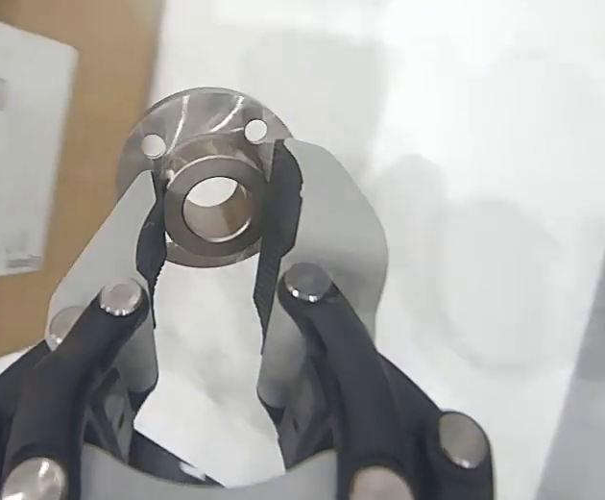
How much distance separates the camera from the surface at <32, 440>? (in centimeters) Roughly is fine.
6 centimeters

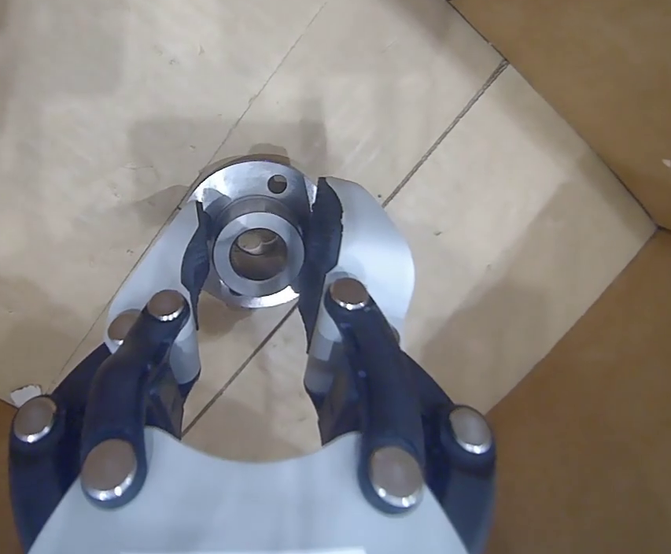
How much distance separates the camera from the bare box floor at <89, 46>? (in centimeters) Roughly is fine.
9 centimeters

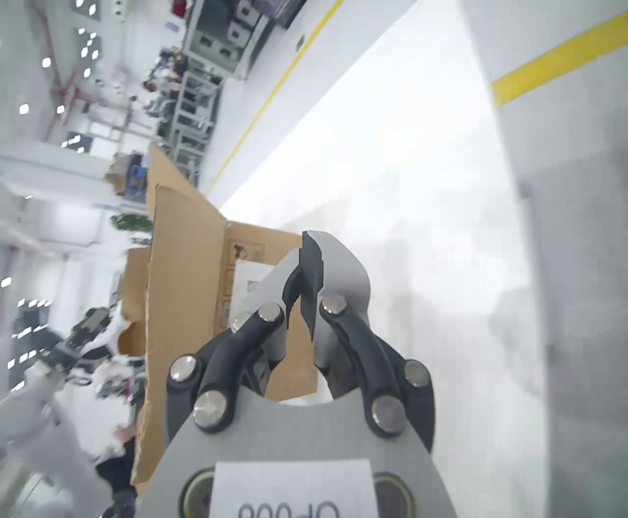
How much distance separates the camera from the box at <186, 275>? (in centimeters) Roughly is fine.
24 centimeters

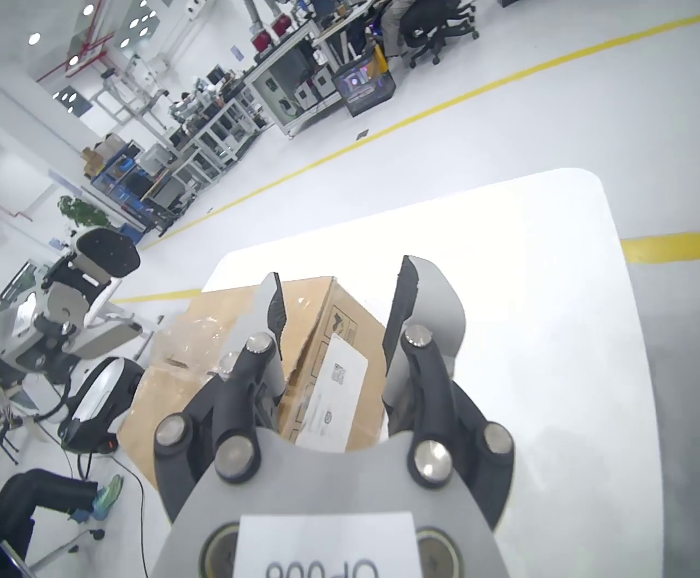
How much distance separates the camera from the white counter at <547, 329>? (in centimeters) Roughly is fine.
27 centimeters

